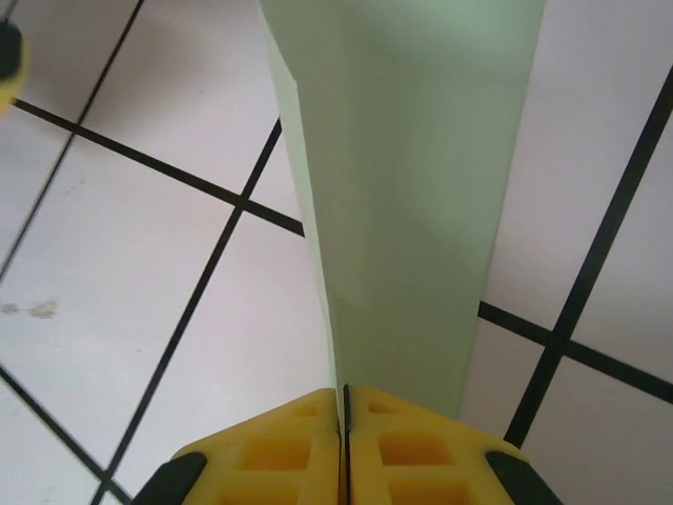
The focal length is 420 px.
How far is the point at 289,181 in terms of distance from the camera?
13.2cm

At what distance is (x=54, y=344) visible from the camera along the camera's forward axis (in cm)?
15.6

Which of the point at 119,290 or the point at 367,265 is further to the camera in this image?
the point at 119,290

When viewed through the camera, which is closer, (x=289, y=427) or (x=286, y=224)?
(x=289, y=427)

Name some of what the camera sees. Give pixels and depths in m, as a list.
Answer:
- paper plane [410,210]: 0.113 m

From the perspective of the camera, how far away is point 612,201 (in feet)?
0.321

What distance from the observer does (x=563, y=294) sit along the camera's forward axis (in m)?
0.097

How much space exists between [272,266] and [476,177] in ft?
0.211

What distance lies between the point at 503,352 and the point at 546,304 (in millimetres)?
15

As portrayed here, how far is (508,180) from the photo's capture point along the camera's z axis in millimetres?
108

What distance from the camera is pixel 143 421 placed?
0.133 m

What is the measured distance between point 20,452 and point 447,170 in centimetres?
17.8

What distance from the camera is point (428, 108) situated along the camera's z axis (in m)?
0.117

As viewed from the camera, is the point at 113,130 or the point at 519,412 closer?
the point at 519,412

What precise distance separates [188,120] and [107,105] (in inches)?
1.89

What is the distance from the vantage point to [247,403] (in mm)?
121

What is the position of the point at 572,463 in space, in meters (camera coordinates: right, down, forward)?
(0.052, 0.045, 0.090)

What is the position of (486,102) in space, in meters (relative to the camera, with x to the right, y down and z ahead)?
(0.041, -0.042, 0.113)
